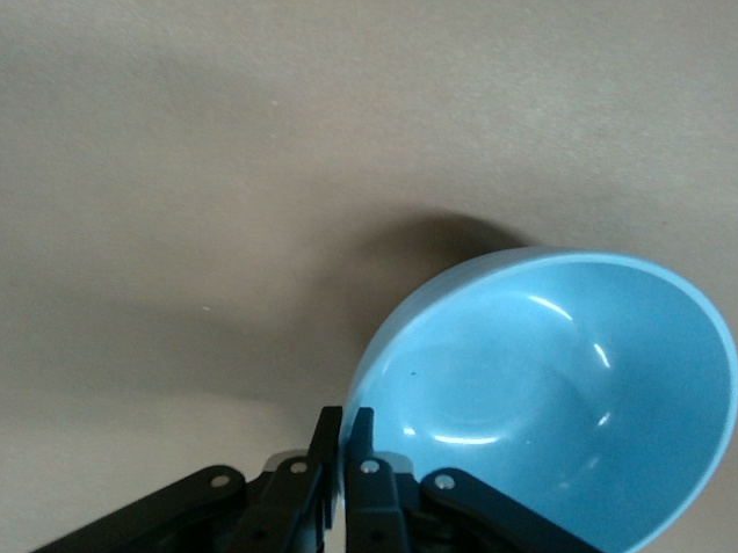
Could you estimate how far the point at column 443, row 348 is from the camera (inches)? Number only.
6.7
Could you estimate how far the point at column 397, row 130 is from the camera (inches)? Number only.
5.9
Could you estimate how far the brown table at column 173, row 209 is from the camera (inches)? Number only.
6.0
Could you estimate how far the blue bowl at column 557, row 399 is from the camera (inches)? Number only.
7.1
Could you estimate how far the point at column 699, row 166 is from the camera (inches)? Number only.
6.5
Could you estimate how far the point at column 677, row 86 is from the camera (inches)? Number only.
6.1
